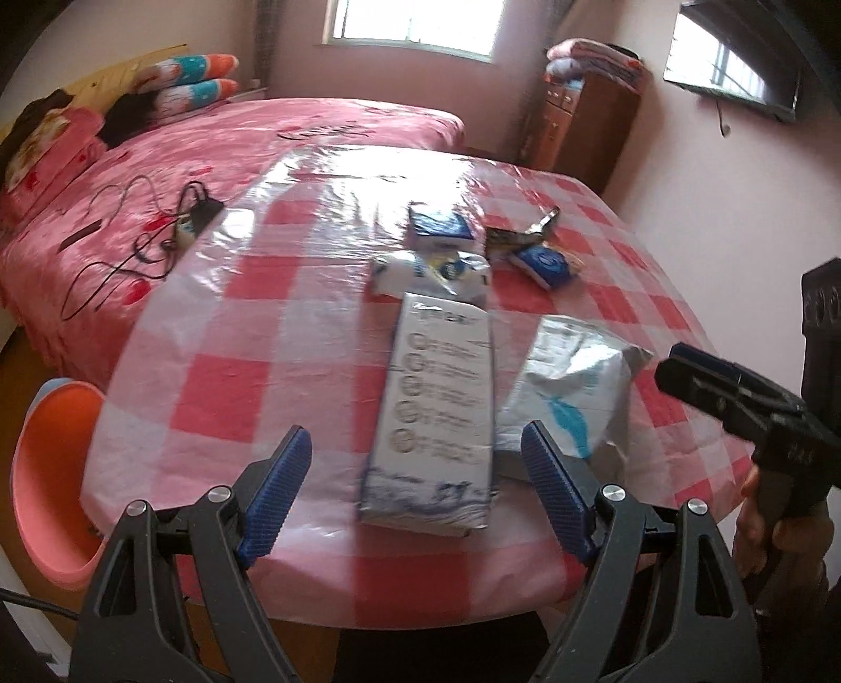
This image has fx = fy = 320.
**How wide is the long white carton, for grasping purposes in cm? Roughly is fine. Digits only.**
6

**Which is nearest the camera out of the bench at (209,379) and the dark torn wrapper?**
bench

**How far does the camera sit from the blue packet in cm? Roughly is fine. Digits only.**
28

